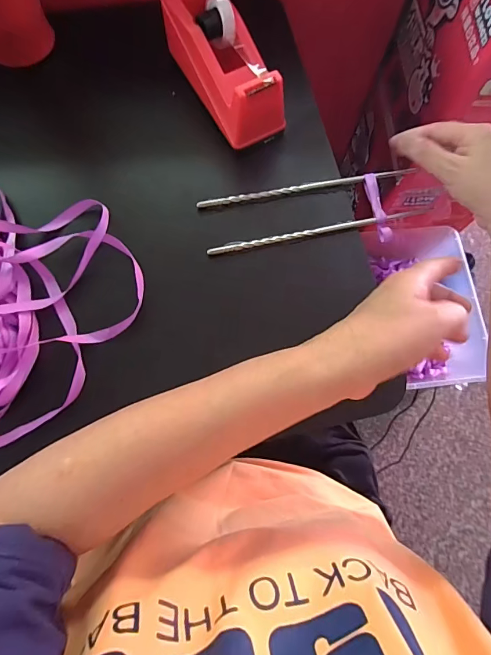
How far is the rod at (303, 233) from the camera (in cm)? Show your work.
Endpoints: (206, 252), (424, 214)
Physical size ~ 20.8 cm
Apparent size = sqrt((424 - 206)**2 + (252 - 214)**2) = 221 px
Focal length ~ 390 px
Depth = focal length * physical size / apparent size = 390 * 20.8 / 221 = 36.7 cm
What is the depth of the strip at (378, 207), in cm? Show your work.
Endpoints: (368, 174), (388, 239)
Physical size ~ 6.6 cm
Apparent size = sqrt((388 - 368)**2 + (239 - 174)**2) = 68 px
Depth = focal length * physical size / apparent size = 390 * 6.6 / 68 = 37.9 cm
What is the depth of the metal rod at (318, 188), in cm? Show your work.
Endpoints: (196, 206), (415, 170)
Physical size ~ 21.7 cm
Apparent size = sqrt((415 - 196)**2 + (206 - 170)**2) = 222 px
Depth = focal length * physical size / apparent size = 390 * 21.7 / 222 = 38.1 cm
